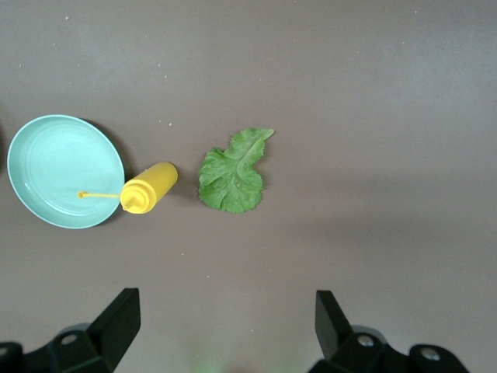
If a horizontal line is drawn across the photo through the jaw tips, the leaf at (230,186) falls above it.
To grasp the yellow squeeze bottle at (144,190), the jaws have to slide left.
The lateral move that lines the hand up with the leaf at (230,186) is 0.8 inches left.
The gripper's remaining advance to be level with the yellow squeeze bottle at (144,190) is 9.1 inches.
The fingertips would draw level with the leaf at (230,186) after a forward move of 14.6 inches.
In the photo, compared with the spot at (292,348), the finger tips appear higher.
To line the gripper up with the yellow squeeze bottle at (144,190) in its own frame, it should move 4.9 inches left and 1.2 inches up.
